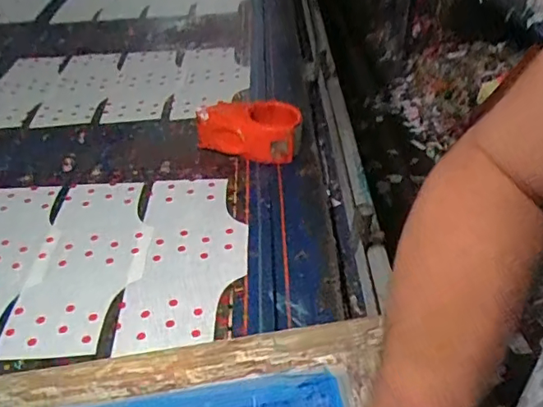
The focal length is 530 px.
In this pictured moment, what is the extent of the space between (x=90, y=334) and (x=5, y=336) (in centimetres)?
9.0

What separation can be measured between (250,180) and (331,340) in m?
0.34

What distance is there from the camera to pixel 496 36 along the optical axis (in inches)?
98.92

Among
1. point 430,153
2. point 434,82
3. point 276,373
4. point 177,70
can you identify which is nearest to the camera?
point 276,373

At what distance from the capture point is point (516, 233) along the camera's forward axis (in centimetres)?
33.8

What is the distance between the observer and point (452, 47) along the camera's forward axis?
103.21 inches

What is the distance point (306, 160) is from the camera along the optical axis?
0.78 m

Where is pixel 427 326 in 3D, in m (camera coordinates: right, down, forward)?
(0.091, 0.072, 0.308)

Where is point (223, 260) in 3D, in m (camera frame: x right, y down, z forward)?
(-0.058, 0.068, 0.631)

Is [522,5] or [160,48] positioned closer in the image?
[160,48]

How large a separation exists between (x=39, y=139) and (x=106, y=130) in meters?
0.11

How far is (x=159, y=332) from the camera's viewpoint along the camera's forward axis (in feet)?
1.81

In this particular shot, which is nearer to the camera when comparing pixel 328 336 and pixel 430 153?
pixel 328 336

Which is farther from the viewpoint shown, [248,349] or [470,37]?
[470,37]

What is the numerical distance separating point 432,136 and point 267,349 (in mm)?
2061

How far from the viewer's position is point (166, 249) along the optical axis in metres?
0.65

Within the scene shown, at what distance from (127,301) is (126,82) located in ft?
1.76

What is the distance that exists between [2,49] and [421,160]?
1.61m

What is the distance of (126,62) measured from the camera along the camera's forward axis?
3.343ft

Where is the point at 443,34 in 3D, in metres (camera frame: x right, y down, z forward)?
(0.872, -0.862, 2.699)

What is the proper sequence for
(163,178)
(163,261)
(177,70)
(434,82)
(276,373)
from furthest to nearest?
(434,82) > (177,70) > (163,178) > (163,261) > (276,373)

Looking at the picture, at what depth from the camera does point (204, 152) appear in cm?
80.2

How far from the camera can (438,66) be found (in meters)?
2.60
